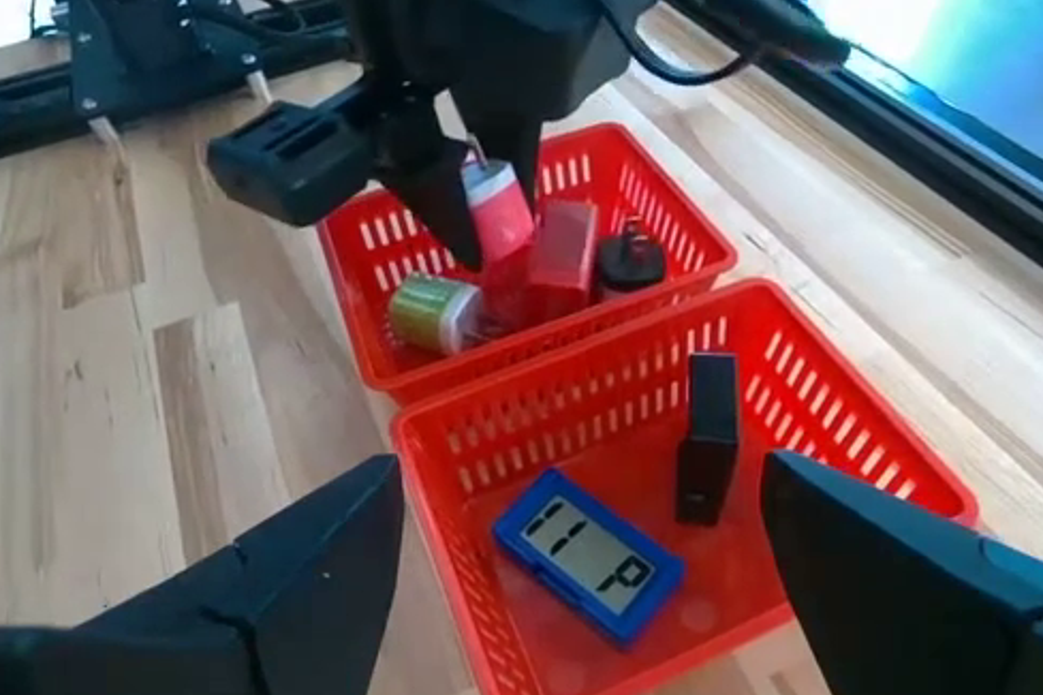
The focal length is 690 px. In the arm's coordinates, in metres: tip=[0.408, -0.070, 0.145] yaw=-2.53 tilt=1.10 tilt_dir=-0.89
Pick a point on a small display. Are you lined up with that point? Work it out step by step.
Small display: pixel (595, 561)
Where the gripper would land if lowered straight down: (616, 674)
Offset right in the image ≈ -0.005 m
Offset up in the image ≈ 0.050 m
Image right, in the arm's axes = (cos(yaw), sin(yaw)) = (cos(-2.53), sin(-2.53)) = (-0.819, -0.574)
Image up, in the arm's axes = (-sin(yaw), cos(yaw)) = (0.574, -0.819)
Move = offset right * image right + offset up * image up = -0.005 * (-0.819, -0.574) + 0.050 * (0.574, -0.819) = (0.033, -0.038) m
Goal = tip + move = (0.408, -0.070) + (0.033, -0.038) = (0.441, -0.108) m
Distance to move = sqrt(0.033^2 + (-0.038)^2) = 0.050 m
Lined up (within 0.02 m)? 0.050 >= 0.02, so no
